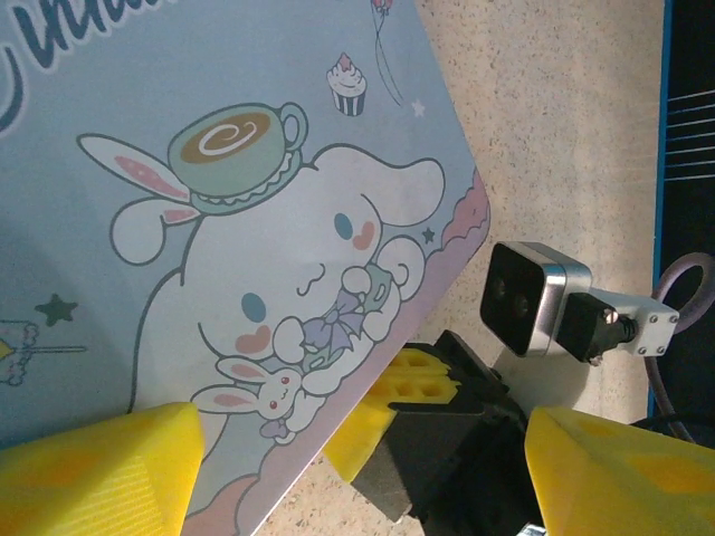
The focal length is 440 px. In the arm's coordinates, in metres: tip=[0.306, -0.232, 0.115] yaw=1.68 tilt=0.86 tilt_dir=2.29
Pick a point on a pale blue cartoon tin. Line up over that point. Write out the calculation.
Pale blue cartoon tin: at (223, 168)
Spot straight below the gripper: (290, 396)
Gap right in the image ≈ -0.018 m
Gap up in the image ≈ 0.056 m
Image right, in the arm's axes = (cos(yaw), sin(yaw)) = (cos(1.68), sin(1.68)) = (-0.109, 0.994)
Image up, in the arm's axes = (-sin(yaw), cos(yaw)) = (-0.994, -0.109)
Move = gap right × image right + gap up × image up = -0.018 × (-0.109, 0.994) + 0.056 × (-0.994, -0.109) = (-0.054, -0.024) m
Goal = tip + move = (0.306, -0.232) + (-0.054, -0.024) = (0.252, -0.256) m
Length of the move = √((-0.054)² + (-0.024)²) = 0.059 m
Already lined up (within 0.02 m)? 0.059 ≥ 0.02, so no
